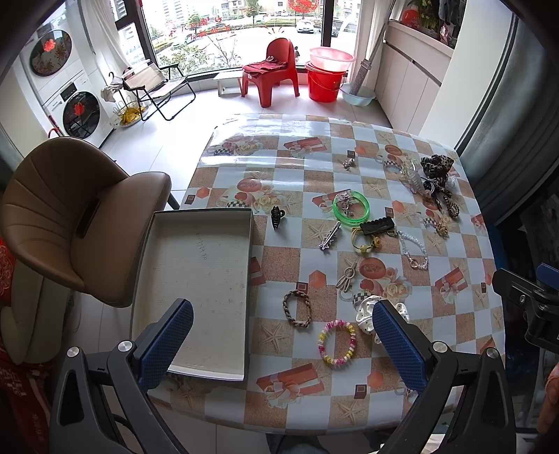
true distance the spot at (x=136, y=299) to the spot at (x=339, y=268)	370 mm
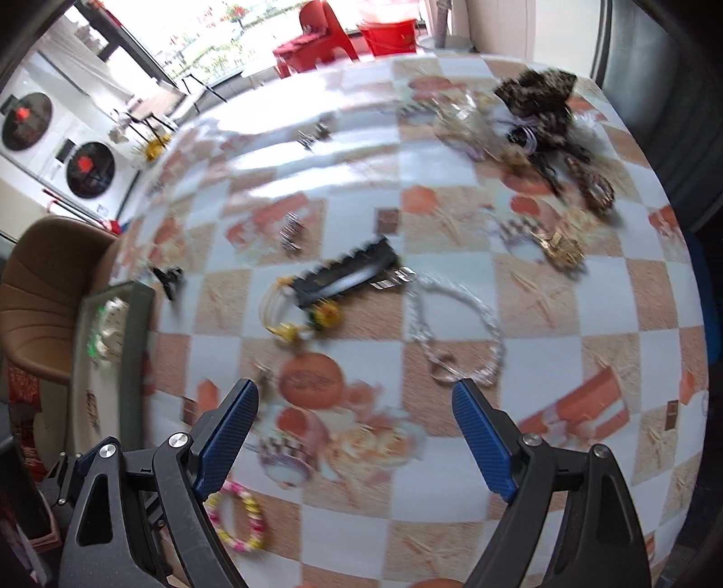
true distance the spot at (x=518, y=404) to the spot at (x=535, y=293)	77 mm
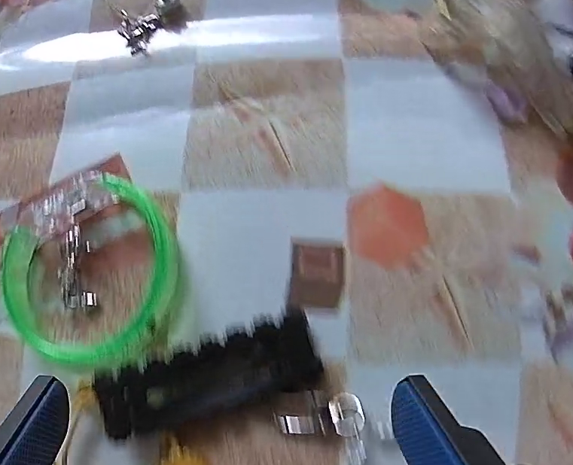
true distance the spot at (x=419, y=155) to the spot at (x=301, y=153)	47 mm
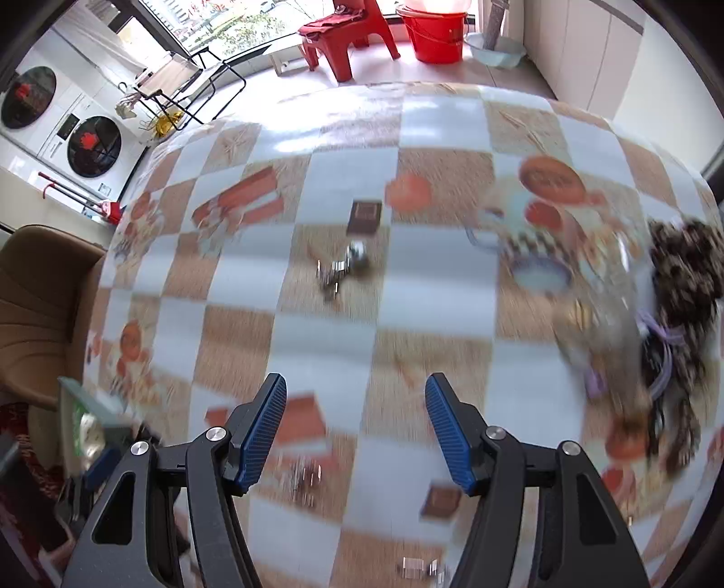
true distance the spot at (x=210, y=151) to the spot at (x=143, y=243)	127 mm
